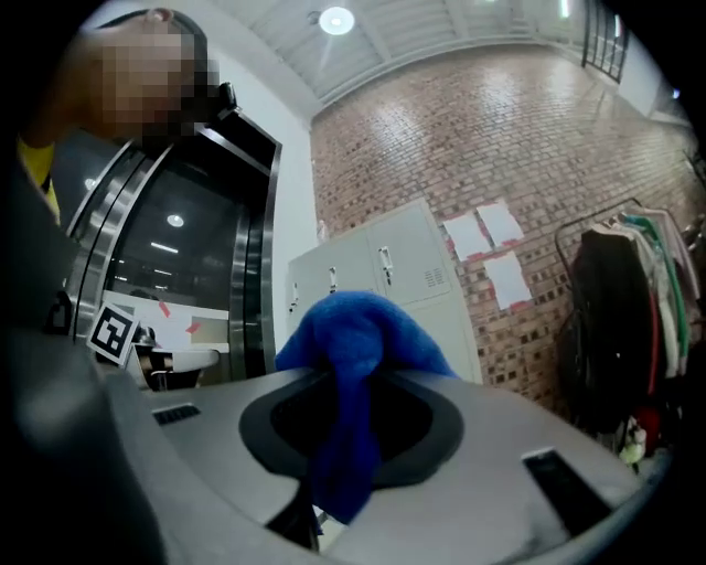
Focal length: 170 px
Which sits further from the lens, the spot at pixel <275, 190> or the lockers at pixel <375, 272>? The spot at pixel <275, 190> is the more distant one.
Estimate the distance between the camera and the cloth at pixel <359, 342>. 8.1 centimetres from the camera.
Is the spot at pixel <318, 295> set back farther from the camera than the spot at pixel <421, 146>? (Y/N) N
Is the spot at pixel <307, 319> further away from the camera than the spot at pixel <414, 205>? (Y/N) N
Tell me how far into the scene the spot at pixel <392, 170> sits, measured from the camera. Roughly 128.2 centimetres.
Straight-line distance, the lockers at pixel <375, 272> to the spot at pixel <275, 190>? Straight line: 109.5 centimetres.
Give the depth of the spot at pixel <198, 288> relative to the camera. That's 73.3 centimetres.
